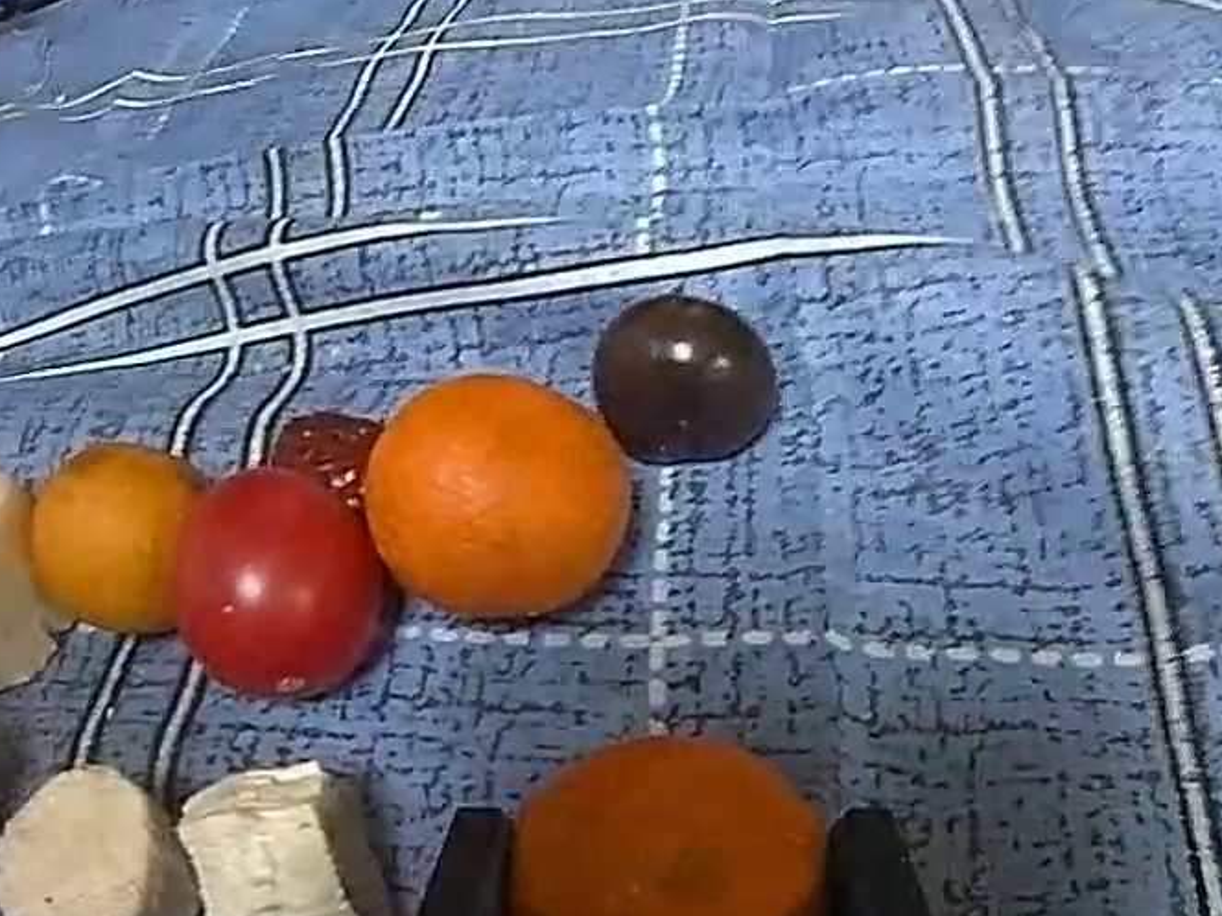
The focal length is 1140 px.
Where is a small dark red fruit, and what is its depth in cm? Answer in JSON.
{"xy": [325, 448], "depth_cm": 16.7}
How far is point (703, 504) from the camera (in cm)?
17.0
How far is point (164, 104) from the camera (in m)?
0.30
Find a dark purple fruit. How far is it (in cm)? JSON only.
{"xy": [684, 382], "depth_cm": 16.6}
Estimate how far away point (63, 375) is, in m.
0.21
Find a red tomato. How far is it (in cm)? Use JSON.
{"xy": [277, 581], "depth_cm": 14.3}
